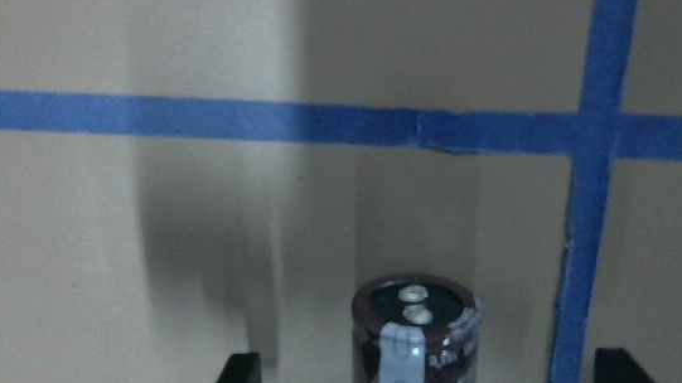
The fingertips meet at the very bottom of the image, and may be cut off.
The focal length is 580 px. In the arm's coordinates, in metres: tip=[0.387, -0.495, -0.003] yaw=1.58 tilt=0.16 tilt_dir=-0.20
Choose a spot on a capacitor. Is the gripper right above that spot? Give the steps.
Capacitor: pixel (415, 329)
Where the gripper would land: (423, 367)
Offset right in the image ≈ -0.003 m
Offset up in the image ≈ 0.030 m
Image right, in the arm's axes = (cos(yaw), sin(yaw)) = (cos(1.58), sin(1.58)) = (-0.009, 1.000)
Image up, in the arm's axes = (-sin(yaw), cos(yaw)) = (-1.000, -0.009)
Move = offset right × image right + offset up × image up = -0.003 × (-0.009, 1.000) + 0.030 × (-1.000, -0.009) = (-0.030, -0.003) m
New position = tip + move = (0.387, -0.495) + (-0.030, -0.003) = (0.357, -0.498) m
Distance to move = √((-0.030)² + (-0.003)²) = 0.030 m
Lined up (within 0.02 m)? 0.030 ≥ 0.02, so no
